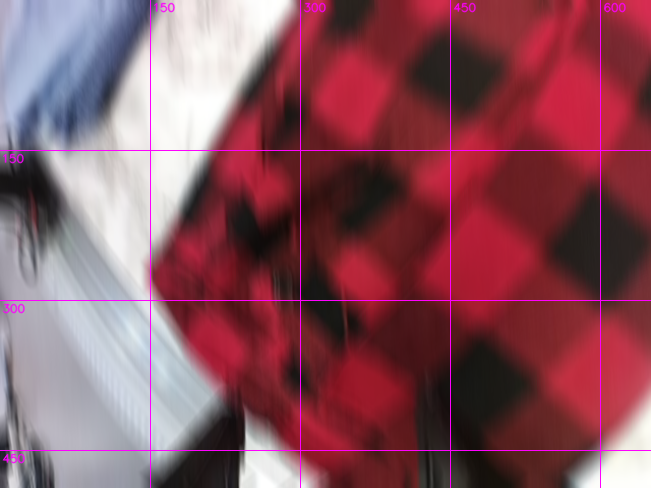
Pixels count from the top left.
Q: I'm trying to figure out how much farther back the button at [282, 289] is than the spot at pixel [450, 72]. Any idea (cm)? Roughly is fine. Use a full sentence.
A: How much farther the button at [282, 289] is than the spot at pixel [450, 72] from the camera: 3 cm.
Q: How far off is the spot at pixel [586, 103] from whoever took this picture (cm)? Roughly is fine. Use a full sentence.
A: In camera coordinates, the spot at pixel [586, 103] has a depth of 11 cm.
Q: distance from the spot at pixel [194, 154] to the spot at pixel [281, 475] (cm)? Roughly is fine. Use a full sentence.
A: The vector from the spot at pixel [194, 154] to the spot at pixel [281, 475] has a length of 21 cm.
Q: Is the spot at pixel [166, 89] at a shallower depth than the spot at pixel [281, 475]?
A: No.
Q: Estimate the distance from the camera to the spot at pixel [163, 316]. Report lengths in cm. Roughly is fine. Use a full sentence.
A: Measured from the camera, the spot at pixel [163, 316] is 22 cm away.
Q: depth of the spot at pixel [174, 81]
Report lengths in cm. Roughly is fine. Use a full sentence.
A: The range from the camera to the spot at pixel [174, 81] is 22 cm.
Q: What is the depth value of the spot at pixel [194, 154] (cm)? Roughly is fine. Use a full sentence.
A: Judging by eye, the spot at pixel [194, 154] is 21 cm from the camera.
